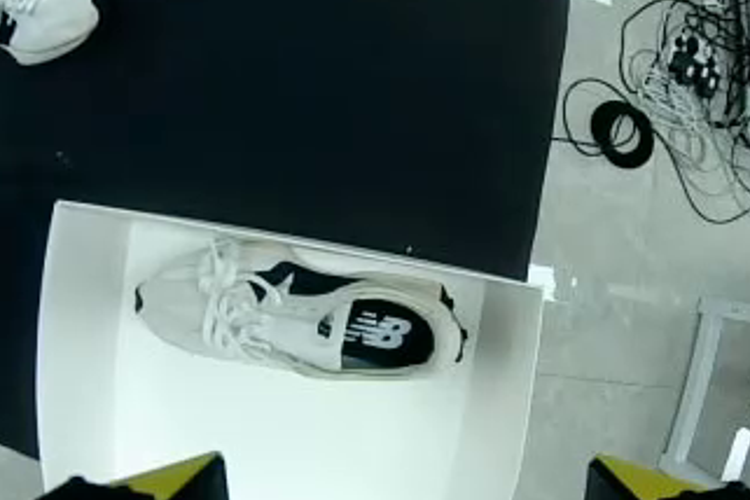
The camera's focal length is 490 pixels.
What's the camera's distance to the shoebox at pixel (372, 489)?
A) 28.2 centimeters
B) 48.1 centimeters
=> B
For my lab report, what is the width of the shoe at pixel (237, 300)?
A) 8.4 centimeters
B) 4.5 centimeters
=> A
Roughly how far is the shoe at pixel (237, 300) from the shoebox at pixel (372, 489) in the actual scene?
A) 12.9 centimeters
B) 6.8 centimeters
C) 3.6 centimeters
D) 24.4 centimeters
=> D
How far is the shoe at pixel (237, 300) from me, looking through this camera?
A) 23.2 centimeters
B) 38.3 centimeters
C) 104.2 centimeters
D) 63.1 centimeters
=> B
